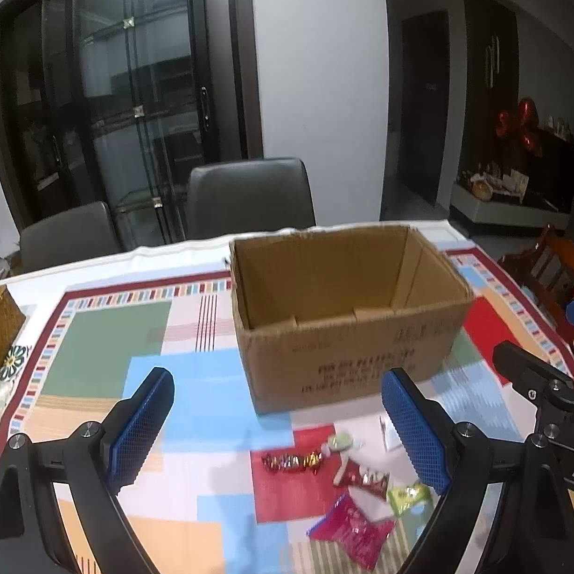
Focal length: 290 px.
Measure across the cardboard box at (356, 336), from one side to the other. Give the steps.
True size ~ 19.5 cm
Edge pixels: (344, 229), (363, 395)
Apparent size = sqrt((363 - 344)**2 + (395 - 229)**2) = 167 px
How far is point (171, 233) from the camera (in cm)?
151.5
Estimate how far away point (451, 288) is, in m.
0.271
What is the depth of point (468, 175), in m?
1.818
